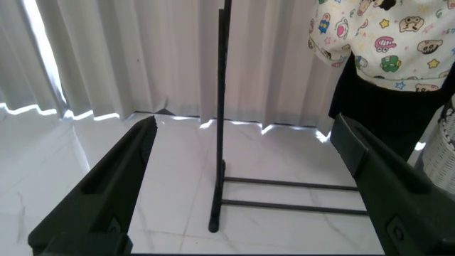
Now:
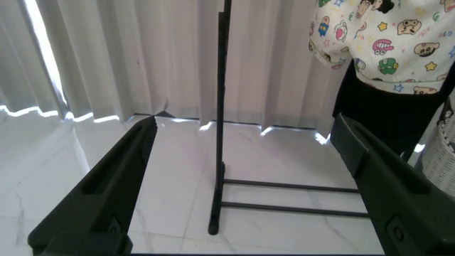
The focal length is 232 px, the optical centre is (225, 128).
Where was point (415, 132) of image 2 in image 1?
[416, 130]
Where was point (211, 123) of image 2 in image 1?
[212, 121]
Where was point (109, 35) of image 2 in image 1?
[109, 33]
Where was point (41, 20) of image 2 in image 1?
[40, 17]
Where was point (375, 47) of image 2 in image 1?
[377, 44]
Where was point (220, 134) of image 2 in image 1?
[220, 133]
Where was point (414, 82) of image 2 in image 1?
[416, 80]
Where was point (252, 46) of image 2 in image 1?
[252, 44]
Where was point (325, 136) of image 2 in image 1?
[326, 135]
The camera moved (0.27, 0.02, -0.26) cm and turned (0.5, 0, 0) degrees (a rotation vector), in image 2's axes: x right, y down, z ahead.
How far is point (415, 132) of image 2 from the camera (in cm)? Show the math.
In image 1: (416, 130)
Lens distortion: small
Without the rotation = (416, 130) rotated by (-0.5, 0, 0) degrees = (416, 132)
Parallax in x = 416 - 415 = 1 px, too small to triangulate
Depth ≈ 73.9 cm
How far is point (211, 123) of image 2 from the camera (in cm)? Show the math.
In image 1: (212, 121)
Lens distortion: small
Without the rotation = (212, 121) rotated by (-0.5, 0, 0) degrees = (212, 123)
Parallax in x = 212 - 211 = 1 px, too small to triangulate
Depth ≈ 156.2 cm
